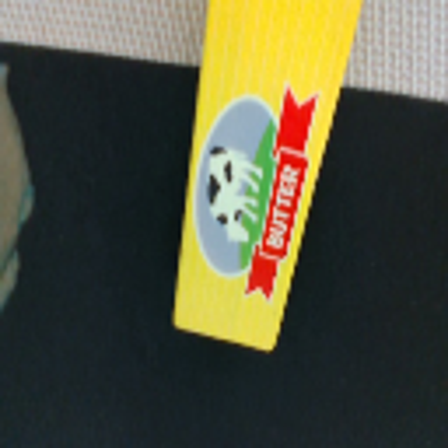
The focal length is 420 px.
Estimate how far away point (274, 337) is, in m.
0.130
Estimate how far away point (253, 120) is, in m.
0.102
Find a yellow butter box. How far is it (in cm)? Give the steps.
Location: (274, 71)
Edges: (193, 146), (315, 177)
Apparent size = sqrt((315 - 193)^2 + (177 - 146)^2) = 126 px
True size: about 3.1 cm
Distance from the camera = focal length * true size / apparent size = 420 * 3.1 / 126 = 10.3 cm
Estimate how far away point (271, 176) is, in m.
0.108
